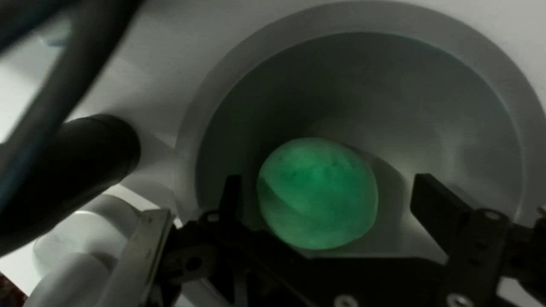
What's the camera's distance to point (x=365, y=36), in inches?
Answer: 4.9 inches
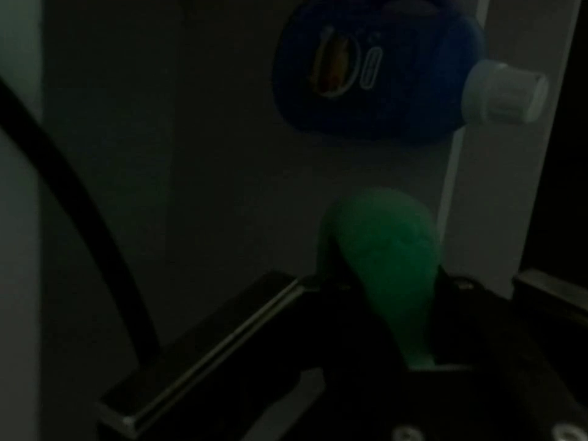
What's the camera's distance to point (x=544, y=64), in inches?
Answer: 10.9 inches
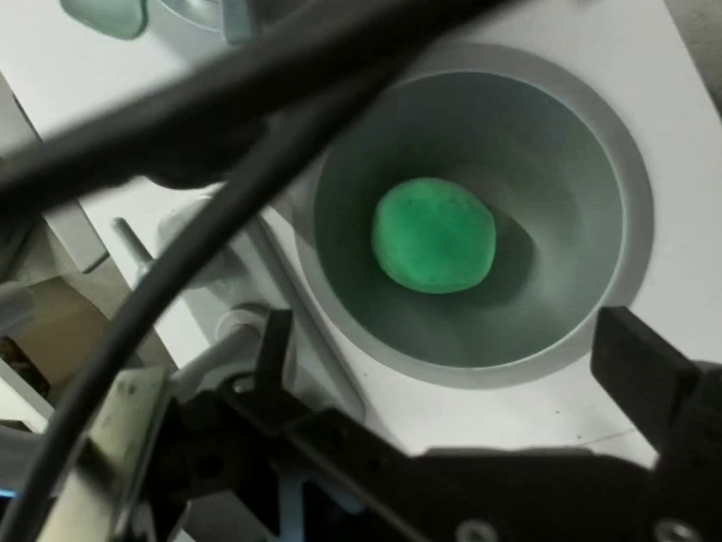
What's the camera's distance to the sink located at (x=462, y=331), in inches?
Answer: 11.4 inches
